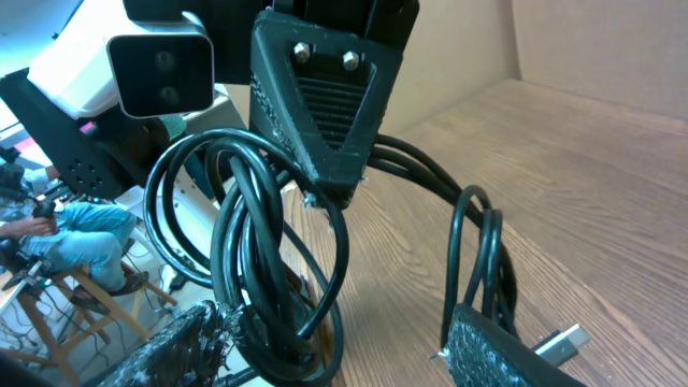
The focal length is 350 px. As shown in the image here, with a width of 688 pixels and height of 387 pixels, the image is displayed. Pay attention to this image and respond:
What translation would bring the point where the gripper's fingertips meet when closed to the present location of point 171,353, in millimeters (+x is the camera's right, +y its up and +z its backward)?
(-32, 4, 29)

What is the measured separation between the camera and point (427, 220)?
0.678m

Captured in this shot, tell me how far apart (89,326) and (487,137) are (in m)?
1.960

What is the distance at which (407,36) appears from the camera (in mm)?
153

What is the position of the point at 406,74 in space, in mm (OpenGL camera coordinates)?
(183, 326, -970)

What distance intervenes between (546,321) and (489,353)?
17.77 inches

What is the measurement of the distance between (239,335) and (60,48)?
30.5 cm

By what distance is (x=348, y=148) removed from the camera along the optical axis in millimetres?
123

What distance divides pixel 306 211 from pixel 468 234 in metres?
0.418

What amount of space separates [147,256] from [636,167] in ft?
8.594

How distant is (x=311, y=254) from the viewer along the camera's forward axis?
2.402 ft

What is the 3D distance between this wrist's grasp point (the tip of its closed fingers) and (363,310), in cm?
50.0

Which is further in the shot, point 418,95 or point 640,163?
point 418,95

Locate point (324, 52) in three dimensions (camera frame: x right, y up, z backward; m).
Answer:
(-0.007, 0.057, -0.142)

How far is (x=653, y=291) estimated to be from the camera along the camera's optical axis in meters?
0.417

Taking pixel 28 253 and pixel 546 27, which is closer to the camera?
pixel 546 27

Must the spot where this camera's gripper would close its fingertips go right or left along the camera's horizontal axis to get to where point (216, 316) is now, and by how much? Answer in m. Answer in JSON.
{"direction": "left", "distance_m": 0.030}

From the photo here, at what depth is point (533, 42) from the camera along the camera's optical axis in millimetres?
890

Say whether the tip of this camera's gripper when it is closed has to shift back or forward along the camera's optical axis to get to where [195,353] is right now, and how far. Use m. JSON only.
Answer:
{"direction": "back", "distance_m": 0.022}

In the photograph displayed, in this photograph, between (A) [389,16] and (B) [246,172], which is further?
(A) [389,16]

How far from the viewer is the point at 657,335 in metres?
0.380

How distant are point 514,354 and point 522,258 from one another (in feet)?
1.723

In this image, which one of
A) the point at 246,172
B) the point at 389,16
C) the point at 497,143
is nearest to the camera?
the point at 246,172

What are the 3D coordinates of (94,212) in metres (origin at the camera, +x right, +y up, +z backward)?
(-1.211, -0.101, -1.696)

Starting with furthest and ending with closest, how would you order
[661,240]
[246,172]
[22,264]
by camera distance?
[22,264] > [661,240] > [246,172]

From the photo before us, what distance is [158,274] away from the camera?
2.252 meters

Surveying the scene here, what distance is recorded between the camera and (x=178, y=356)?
67 mm
